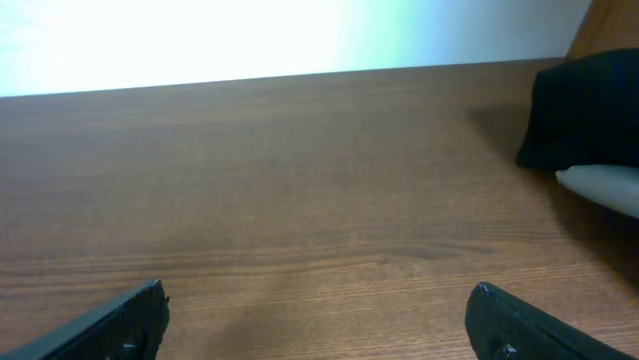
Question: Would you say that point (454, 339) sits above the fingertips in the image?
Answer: No.

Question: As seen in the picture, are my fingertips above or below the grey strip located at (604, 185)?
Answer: Below.

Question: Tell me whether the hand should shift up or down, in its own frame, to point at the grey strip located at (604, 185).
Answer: Down.

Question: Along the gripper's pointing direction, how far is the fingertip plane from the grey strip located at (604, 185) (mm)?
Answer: 192 millimeters.

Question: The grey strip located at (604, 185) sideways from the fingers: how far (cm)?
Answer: 26.0 centimeters right.

